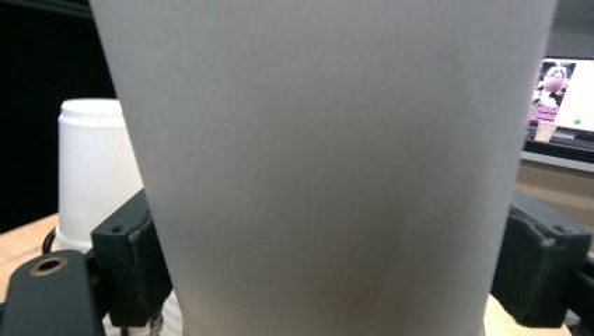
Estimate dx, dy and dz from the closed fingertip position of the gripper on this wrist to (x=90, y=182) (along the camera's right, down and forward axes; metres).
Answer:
(-0.169, 0.005, 0.124)

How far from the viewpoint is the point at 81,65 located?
41.89 inches

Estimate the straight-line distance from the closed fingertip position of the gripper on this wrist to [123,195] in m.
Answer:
0.201

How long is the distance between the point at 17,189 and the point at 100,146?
3.512 feet

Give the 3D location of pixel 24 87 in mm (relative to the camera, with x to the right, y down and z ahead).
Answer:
(-840, -249, 936)

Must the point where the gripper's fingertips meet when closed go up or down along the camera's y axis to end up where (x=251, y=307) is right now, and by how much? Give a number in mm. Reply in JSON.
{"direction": "down", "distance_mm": 19}

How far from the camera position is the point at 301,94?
0.126 feet

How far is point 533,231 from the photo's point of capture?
0.065m

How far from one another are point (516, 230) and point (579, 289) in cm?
1.5

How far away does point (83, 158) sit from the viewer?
23.1cm

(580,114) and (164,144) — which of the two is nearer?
(164,144)

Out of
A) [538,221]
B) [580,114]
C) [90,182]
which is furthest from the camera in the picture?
[580,114]

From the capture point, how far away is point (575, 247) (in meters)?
0.061

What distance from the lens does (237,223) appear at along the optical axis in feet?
0.157

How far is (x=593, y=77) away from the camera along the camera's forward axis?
153.3 cm

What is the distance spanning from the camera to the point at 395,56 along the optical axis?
3.6 cm

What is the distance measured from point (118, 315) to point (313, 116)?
0.066 m

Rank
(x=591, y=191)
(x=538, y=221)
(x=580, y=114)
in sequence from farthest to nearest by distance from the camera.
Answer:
(x=580, y=114)
(x=591, y=191)
(x=538, y=221)

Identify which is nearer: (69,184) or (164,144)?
(164,144)

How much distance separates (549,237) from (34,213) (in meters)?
1.380

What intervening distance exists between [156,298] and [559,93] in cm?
213.9

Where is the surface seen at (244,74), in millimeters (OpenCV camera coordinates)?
(-7, -12, 38)

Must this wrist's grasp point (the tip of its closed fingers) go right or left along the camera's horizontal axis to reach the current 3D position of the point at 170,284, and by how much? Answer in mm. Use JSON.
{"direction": "left", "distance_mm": 41}

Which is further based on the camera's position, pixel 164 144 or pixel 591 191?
pixel 591 191

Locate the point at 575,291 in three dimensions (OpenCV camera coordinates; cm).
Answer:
(5.8, 2.6, 6.3)

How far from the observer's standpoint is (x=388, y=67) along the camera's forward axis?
1.44 inches

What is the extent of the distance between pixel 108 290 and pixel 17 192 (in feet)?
4.158
